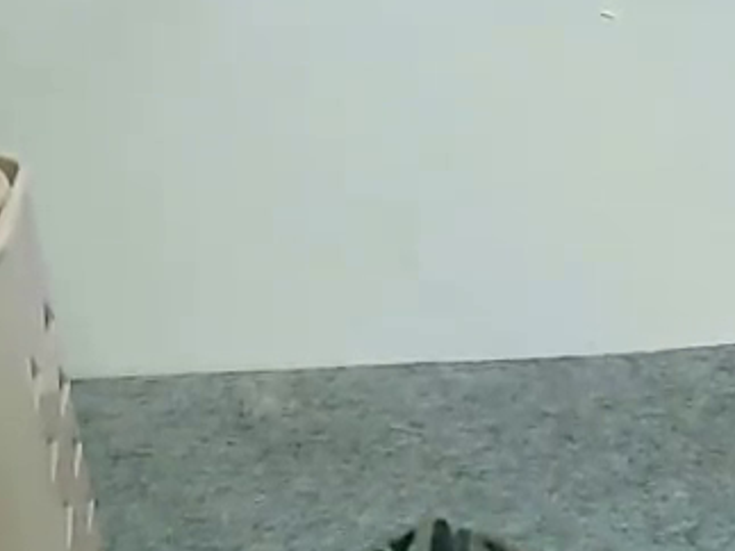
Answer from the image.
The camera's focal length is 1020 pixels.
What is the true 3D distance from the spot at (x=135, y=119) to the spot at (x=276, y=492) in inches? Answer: About 6.7 inches.
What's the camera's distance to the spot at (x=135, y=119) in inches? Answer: It's about 17.8 inches away.
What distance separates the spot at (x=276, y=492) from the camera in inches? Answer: Close to 15.4 inches.
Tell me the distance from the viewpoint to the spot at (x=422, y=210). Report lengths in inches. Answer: 18.2 inches, roughly.
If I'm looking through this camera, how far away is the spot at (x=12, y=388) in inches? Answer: Maybe 7.8 inches.
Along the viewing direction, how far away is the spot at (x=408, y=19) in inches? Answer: Its depth is about 17.0 inches.
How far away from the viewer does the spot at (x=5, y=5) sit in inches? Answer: About 17.3 inches.
